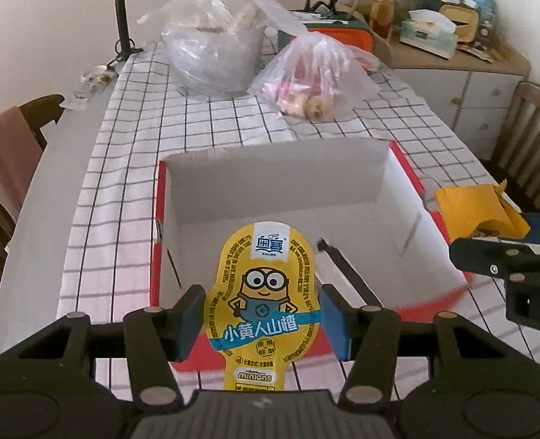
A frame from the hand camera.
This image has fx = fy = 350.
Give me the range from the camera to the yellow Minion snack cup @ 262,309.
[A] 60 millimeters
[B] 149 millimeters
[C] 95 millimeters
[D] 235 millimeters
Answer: B
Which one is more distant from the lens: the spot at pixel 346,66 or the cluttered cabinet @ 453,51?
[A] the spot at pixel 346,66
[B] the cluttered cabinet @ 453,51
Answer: B
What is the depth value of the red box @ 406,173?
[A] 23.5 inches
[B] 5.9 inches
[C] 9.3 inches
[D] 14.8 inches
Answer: D
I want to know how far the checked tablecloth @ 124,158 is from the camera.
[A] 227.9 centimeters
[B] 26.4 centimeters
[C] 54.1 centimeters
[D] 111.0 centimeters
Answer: C
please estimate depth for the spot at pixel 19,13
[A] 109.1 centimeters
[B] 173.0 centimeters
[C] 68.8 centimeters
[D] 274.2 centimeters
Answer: C
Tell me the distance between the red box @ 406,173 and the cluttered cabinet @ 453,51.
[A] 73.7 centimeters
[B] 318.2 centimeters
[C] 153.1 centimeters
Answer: A
